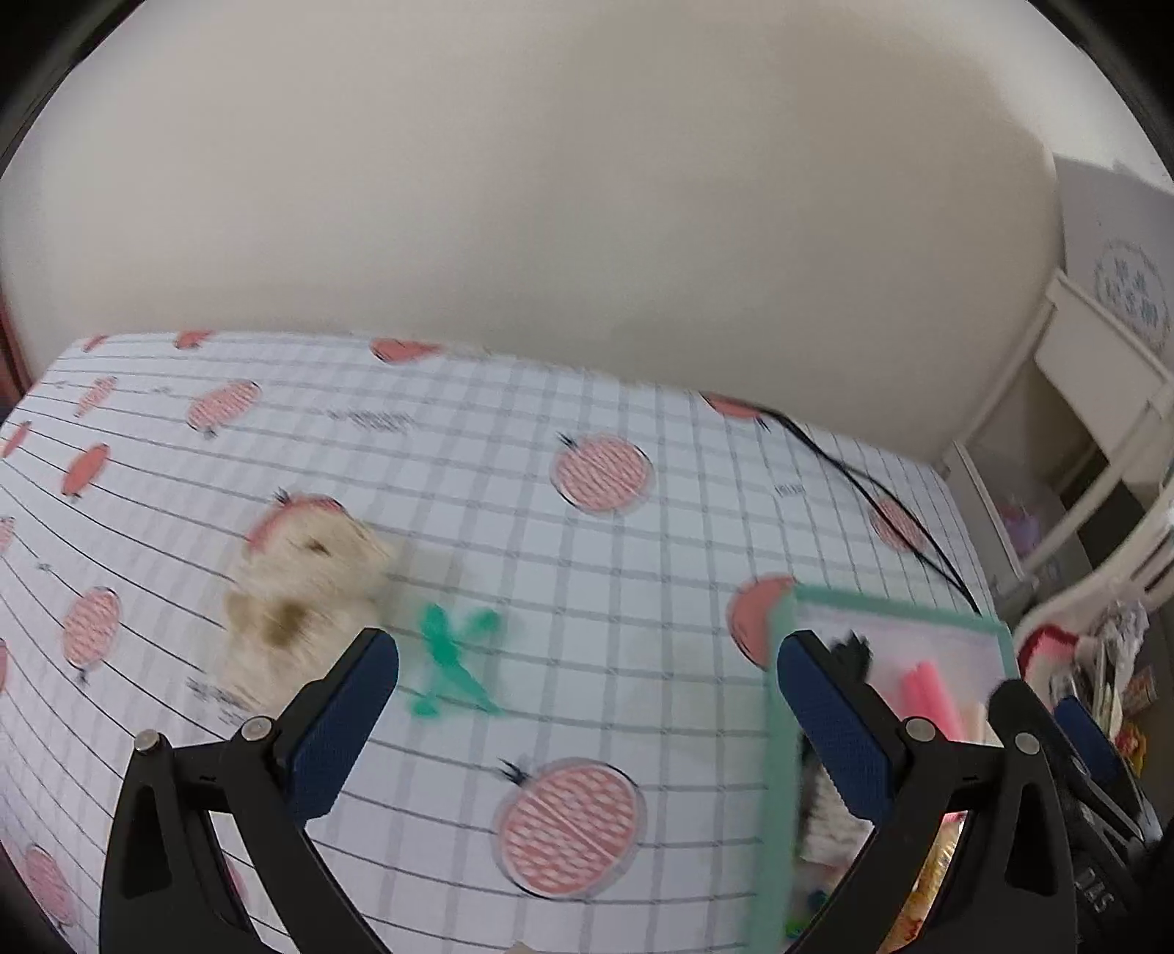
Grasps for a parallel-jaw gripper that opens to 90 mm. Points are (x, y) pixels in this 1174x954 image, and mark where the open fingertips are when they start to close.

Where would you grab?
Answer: [[409, 663], [478, 639]]

